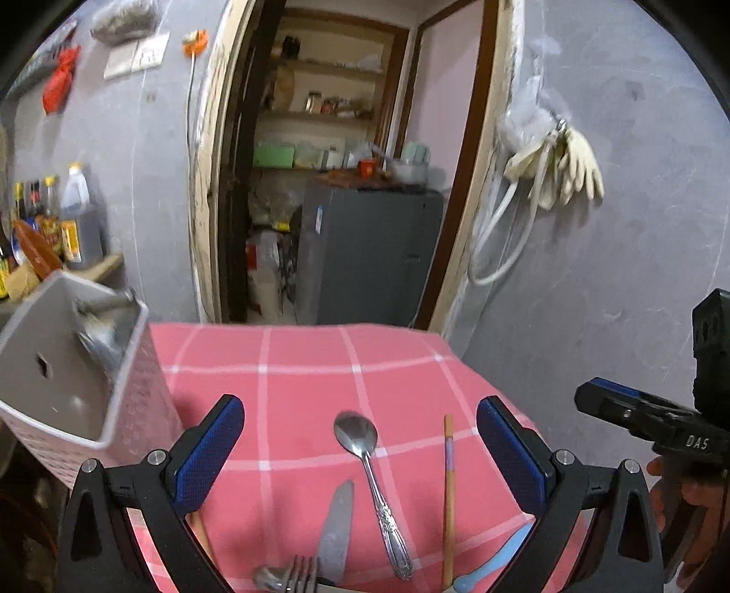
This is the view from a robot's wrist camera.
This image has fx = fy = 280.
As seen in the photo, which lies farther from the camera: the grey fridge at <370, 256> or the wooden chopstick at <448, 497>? the grey fridge
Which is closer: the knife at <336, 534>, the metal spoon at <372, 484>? the knife
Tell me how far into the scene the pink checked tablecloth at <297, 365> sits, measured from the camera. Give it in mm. 298 mm
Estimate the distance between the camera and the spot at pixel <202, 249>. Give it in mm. 578 mm
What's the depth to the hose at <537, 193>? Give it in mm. 533 mm
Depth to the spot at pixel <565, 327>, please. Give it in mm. 557 mm
